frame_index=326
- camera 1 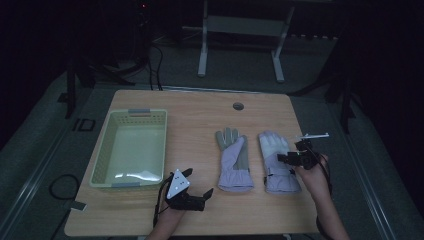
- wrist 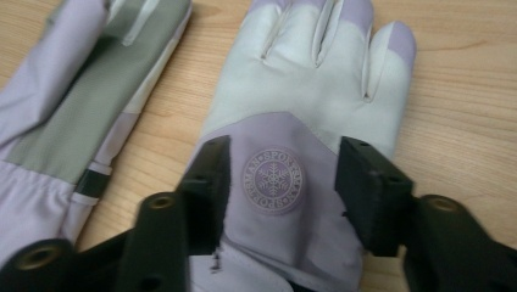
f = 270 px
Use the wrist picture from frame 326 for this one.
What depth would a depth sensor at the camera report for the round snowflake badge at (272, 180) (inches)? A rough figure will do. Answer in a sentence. The depth of the round snowflake badge at (272, 180) is 4 inches.
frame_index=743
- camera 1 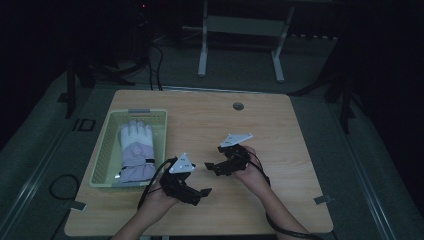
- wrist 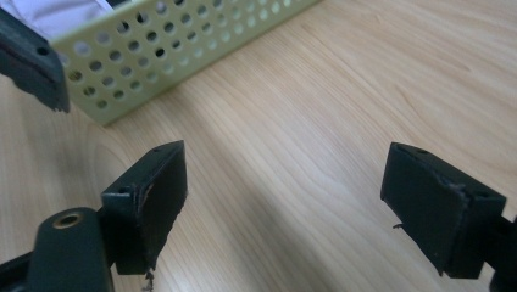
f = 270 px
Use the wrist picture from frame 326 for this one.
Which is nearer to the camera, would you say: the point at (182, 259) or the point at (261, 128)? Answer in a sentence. Between the point at (182, 259) and the point at (261, 128), the one that comes first in depth is the point at (182, 259).
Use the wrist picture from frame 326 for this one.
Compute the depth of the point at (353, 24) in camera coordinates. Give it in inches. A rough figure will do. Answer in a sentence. From where the picture was taken, the point at (353, 24) is about 6 inches away.
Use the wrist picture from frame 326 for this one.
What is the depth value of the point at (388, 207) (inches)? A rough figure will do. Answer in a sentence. The camera sees the point at (388, 207) at a depth of 3 inches.
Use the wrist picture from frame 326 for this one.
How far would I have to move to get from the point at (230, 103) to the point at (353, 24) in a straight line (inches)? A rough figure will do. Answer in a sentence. Between the point at (230, 103) and the point at (353, 24), the distance is 3 inches.
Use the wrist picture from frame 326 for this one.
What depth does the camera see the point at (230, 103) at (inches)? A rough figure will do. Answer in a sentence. The distance between the lens and the point at (230, 103) is 5 inches.
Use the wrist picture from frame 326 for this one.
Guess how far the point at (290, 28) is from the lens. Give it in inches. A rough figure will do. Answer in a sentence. From the lens, the point at (290, 28) is about 6 inches away.
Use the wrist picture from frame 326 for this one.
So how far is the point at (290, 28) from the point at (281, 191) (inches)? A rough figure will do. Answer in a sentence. Going straight from the point at (290, 28) to the point at (281, 191) covers 4 inches.
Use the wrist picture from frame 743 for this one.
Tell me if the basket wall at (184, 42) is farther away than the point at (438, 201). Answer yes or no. Yes.
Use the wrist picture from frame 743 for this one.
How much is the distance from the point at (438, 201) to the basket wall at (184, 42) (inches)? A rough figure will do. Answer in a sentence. The distance separating the point at (438, 201) and the basket wall at (184, 42) is roughly 8 inches.
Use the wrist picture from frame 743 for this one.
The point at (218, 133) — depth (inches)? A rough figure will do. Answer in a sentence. The point at (218, 133) is at a depth of 8 inches.
